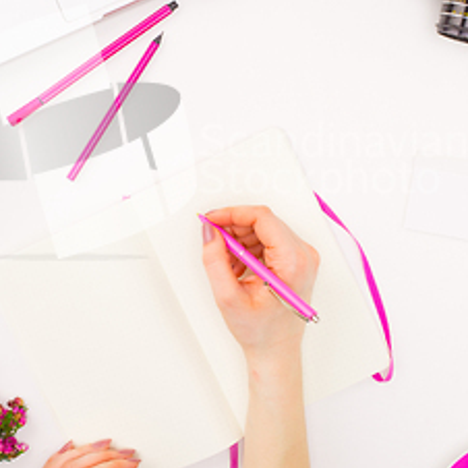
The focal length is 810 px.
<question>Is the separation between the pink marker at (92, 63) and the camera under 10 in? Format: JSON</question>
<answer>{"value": false}</answer>
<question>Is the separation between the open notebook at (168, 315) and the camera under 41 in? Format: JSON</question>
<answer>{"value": true}</answer>
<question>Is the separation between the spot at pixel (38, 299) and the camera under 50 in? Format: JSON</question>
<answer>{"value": true}</answer>
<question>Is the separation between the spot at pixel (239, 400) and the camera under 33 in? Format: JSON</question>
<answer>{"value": true}</answer>
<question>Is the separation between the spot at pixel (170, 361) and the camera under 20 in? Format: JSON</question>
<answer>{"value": false}</answer>
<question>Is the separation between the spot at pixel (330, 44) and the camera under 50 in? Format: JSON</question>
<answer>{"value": true}</answer>
